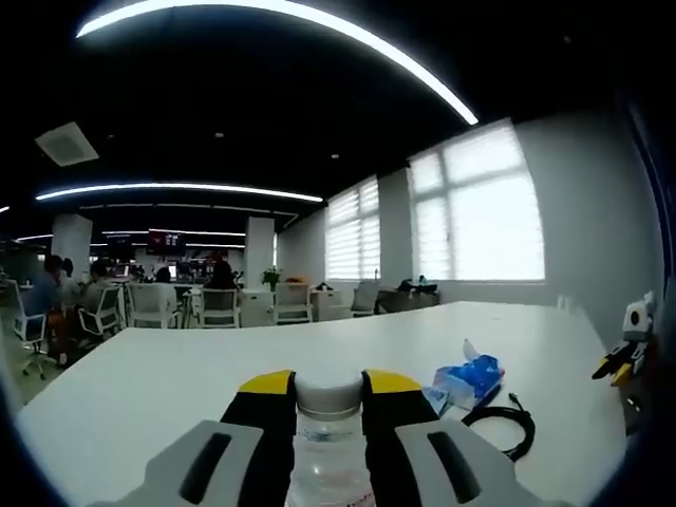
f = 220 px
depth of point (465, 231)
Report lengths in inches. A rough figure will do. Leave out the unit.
87

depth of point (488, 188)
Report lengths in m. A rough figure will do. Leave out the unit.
1.88

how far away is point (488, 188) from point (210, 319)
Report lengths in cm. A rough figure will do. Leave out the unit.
359

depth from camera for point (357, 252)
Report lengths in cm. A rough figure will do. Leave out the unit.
417

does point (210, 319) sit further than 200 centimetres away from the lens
Yes.

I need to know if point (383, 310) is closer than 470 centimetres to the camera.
Yes.

